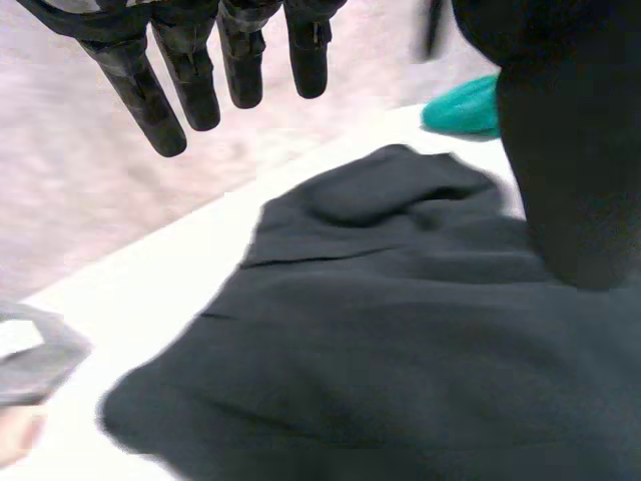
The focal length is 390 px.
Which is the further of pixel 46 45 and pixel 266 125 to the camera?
pixel 266 125

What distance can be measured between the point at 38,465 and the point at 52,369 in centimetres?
10.5

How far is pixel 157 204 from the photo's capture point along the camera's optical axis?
27.51 inches

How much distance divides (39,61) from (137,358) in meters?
0.47

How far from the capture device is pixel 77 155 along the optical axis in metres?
0.61

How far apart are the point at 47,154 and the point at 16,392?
0.39 meters

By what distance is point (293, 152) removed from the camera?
0.83 metres

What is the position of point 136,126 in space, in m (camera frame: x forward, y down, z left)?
(0.648, -0.194, 0.306)

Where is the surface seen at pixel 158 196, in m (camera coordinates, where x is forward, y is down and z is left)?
(0.695, -0.083, 0.289)

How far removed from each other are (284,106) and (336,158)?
0.508 ft

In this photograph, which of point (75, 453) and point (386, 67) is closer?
point (75, 453)

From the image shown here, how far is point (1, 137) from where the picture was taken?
55.2 cm

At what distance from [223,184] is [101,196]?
0.21 metres

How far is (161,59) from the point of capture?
0.65 meters

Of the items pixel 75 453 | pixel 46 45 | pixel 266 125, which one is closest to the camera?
pixel 75 453

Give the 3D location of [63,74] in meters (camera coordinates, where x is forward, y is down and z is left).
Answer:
(0.574, -0.250, 0.380)

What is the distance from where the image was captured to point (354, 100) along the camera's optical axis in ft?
2.91

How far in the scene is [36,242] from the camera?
60.7cm

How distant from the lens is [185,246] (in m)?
0.61

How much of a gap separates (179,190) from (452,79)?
2.555 ft

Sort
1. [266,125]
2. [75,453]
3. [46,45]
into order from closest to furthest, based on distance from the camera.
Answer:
[75,453], [46,45], [266,125]

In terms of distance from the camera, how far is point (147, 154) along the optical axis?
0.67 m

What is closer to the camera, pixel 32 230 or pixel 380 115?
pixel 32 230
